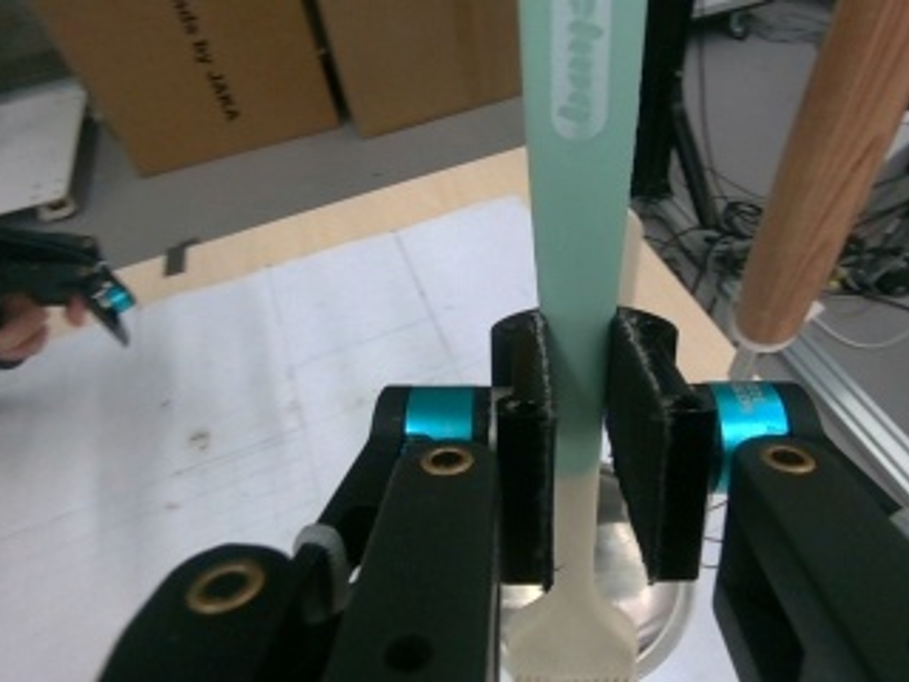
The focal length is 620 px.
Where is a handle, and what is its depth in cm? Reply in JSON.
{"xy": [884, 35], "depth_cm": 9.5}
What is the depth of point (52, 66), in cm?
226.7
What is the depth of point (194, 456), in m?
0.466
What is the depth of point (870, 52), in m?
0.097
